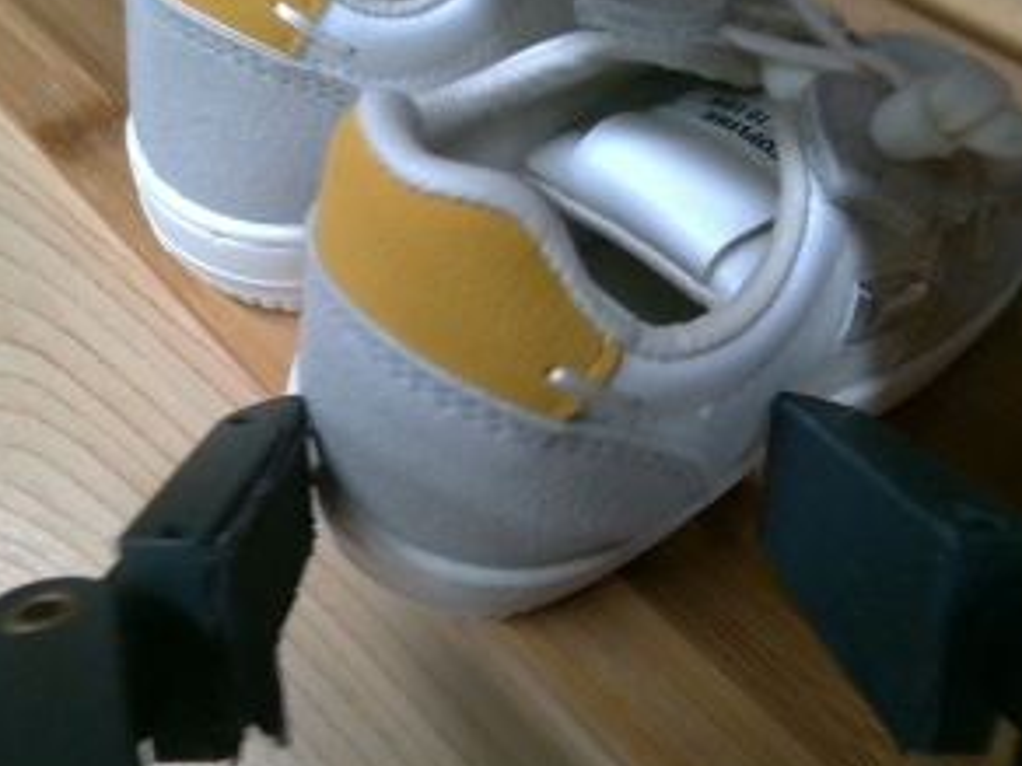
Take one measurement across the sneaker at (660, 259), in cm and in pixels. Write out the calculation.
Physical size ≈ 5.4 cm
Opposite edges: (536, 51), (762, 430)
Apparent size = sqrt((762 - 536)^2 + (430 - 51)^2) = 441 px
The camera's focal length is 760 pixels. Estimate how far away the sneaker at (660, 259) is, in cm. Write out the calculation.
Distance from the camera = focal length * physical size / apparent size = 760 * 5.4 / 441 = 9.3 cm
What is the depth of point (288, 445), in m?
0.086
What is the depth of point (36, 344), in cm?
15.4
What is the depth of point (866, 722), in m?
0.121
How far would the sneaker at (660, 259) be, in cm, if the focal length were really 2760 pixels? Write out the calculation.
Distance from the camera = focal length * physical size / apparent size = 2760 * 5.4 / 441 = 33.8 cm
